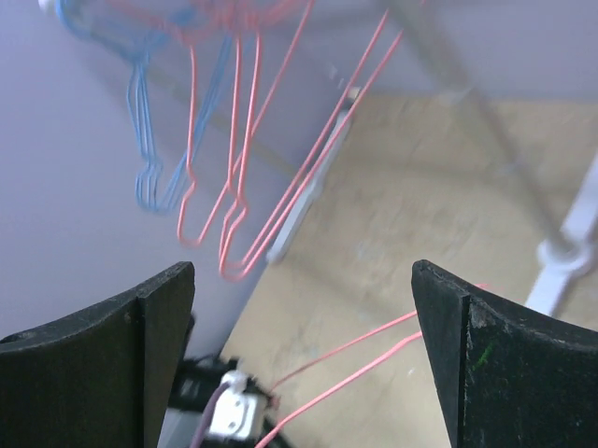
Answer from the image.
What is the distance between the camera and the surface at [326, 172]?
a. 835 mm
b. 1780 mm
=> a.
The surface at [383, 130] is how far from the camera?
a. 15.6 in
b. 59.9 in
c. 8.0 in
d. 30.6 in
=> d.
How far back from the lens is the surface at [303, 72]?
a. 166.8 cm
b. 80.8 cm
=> b.
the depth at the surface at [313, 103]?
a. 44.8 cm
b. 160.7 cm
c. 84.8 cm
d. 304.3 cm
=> c.
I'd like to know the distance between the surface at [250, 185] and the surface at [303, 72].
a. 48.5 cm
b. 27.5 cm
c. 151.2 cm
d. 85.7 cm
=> b.
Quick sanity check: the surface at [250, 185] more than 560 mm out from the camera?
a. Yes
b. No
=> a.
